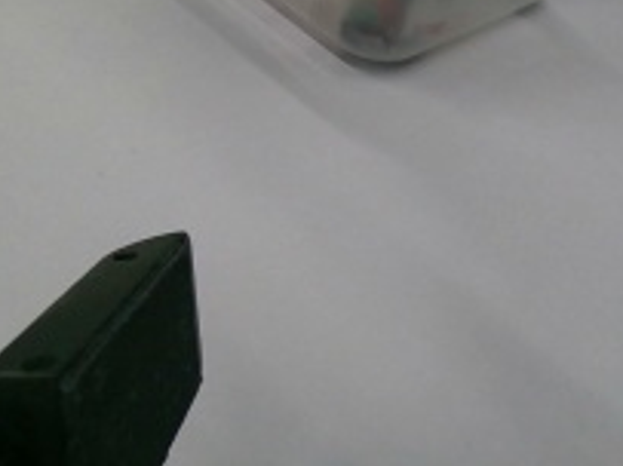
Would you say the spot at <164, 53> sits under 47 centimetres away from the camera? (yes/no) Yes.
Would you say the spot at <72, 397> sits under 3 centimetres away from the camera? (yes/no) No.
Would you say the spot at <69, 424> sits under 3 centimetres away from the camera? (yes/no) No.
Would you say the spot at <207, 26> sits under 40 centimetres away from the camera? (yes/no) Yes.
